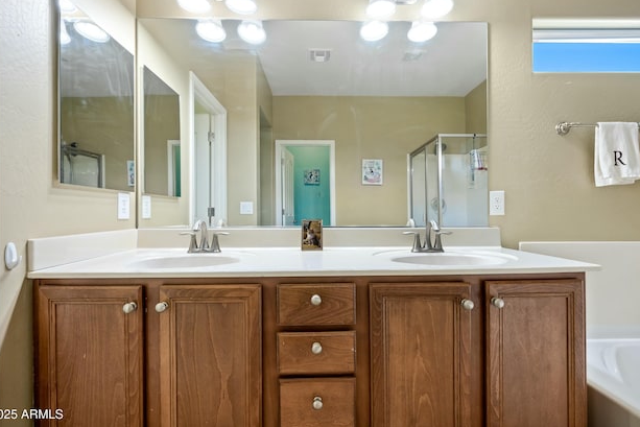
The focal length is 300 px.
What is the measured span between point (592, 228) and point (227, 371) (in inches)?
76.2

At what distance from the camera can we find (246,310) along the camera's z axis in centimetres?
102

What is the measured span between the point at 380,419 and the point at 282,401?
337 mm

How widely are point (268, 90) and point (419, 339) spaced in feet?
4.65

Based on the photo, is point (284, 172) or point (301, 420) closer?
point (301, 420)

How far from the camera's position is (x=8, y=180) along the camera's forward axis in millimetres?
956

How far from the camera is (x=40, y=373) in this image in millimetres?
1006

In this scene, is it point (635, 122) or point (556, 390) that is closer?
point (556, 390)

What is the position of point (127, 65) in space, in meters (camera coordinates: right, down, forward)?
(-0.97, -0.75, 1.54)

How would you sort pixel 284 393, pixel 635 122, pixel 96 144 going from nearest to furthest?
pixel 284 393 < pixel 96 144 < pixel 635 122

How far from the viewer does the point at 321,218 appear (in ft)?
5.42

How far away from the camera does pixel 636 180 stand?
5.25 feet

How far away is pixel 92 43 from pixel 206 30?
0.56m

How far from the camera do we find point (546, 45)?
1.69 metres

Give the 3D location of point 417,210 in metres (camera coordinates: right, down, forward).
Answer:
(0.53, -0.02, 1.66)

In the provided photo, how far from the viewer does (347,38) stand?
1.64m

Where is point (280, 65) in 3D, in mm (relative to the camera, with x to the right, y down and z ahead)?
(-216, -813, 1664)

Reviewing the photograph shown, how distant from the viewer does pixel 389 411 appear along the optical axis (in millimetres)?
1032

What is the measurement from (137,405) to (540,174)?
81.7 inches

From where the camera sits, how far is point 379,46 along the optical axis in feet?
5.39

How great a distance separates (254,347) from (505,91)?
5.77 feet

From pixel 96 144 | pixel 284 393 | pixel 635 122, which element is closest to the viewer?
pixel 284 393

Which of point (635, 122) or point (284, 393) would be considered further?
point (635, 122)
